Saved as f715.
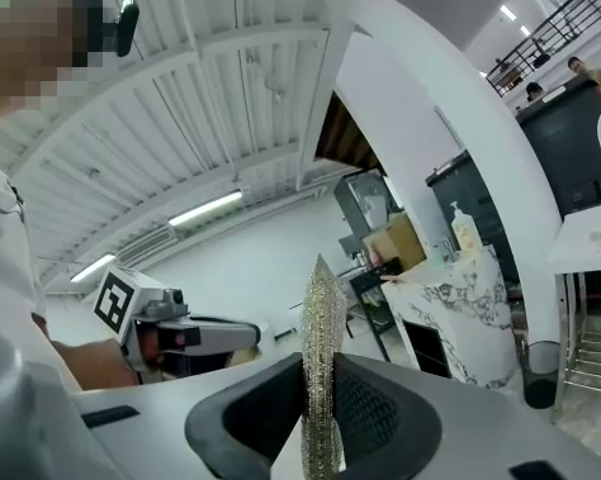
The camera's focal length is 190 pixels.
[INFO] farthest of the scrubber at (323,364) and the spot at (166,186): the spot at (166,186)
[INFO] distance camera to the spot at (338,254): 3.98 metres
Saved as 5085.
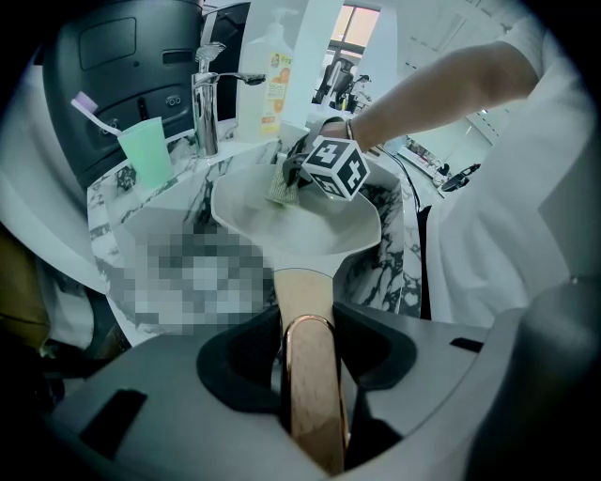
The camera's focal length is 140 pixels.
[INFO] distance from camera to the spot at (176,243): 0.22 metres
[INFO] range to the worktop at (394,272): 0.14 metres
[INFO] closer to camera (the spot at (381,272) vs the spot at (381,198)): the spot at (381,272)
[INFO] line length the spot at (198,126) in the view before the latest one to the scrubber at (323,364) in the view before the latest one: 2.51 metres
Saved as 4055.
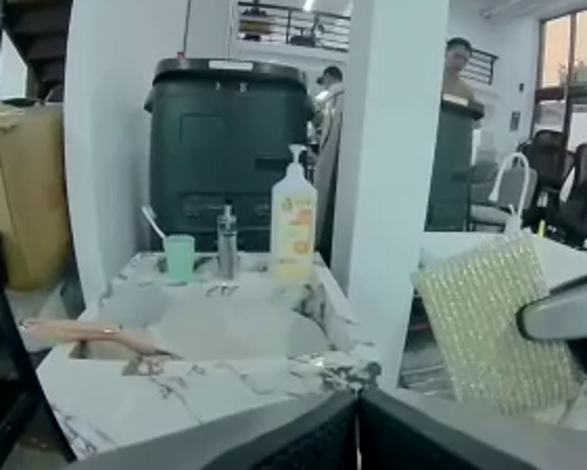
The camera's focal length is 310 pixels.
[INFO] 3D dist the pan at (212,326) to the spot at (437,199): 1.00 metres
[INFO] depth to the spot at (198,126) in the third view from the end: 1.89 metres
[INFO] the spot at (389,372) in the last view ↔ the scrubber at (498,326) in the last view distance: 0.93 metres
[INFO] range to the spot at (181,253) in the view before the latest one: 0.24 metres
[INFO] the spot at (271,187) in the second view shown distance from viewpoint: 0.34 metres
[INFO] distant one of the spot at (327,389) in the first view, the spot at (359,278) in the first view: the spot at (359,278) in the first view
